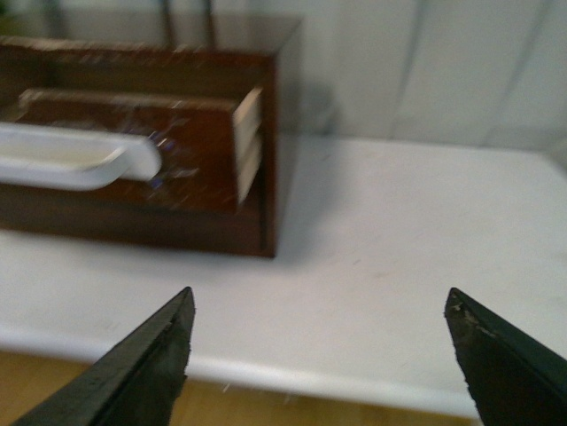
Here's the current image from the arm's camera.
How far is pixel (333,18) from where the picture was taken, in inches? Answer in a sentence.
The camera sees pixel (333,18) at a depth of 20.6 inches.

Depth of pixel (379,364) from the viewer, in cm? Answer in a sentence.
Measured from the camera, pixel (379,364) is 29.8 centimeters away.

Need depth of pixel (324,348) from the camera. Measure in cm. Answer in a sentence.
The estimated depth of pixel (324,348) from the camera is 31.0 centimeters.

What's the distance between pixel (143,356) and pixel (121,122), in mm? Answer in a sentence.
The actual distance between pixel (143,356) and pixel (121,122) is close to 197 millimeters.

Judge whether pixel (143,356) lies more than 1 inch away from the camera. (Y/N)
Y

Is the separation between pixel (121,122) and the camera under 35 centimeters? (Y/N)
Y

